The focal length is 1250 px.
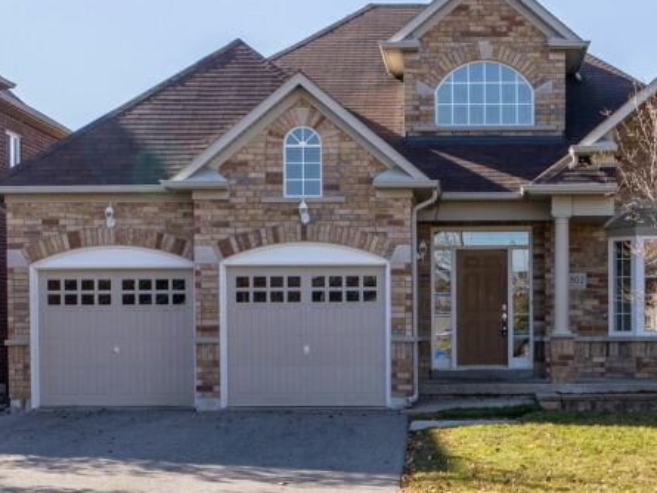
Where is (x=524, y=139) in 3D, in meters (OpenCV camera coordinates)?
(3.19, -1.74, 20.09)

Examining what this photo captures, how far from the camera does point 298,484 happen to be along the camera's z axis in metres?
12.2

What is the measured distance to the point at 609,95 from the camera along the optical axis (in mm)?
21279

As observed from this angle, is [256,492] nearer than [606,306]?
Yes

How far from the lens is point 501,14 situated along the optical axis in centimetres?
2001

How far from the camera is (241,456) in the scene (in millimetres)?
14043

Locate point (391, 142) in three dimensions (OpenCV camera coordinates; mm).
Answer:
(1036, -1696, 20285)

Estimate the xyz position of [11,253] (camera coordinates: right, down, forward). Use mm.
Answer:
(-4706, 95, 18997)

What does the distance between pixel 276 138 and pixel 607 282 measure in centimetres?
569

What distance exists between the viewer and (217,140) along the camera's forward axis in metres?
18.0

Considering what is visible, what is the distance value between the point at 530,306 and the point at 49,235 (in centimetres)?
750

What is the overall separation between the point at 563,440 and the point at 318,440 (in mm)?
2926

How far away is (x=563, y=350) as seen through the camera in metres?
18.3

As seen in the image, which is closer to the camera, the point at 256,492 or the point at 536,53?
the point at 256,492

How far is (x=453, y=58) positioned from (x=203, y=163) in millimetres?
4745

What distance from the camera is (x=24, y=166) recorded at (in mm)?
19265

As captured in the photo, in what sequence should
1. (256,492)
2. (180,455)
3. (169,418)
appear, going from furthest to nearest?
(169,418), (180,455), (256,492)

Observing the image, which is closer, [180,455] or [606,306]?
[180,455]

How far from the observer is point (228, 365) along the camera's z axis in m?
18.2

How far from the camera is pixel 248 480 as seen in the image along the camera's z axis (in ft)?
41.1

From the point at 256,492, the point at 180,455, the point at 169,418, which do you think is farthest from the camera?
the point at 169,418

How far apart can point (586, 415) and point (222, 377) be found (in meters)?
5.25

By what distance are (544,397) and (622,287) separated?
121 inches
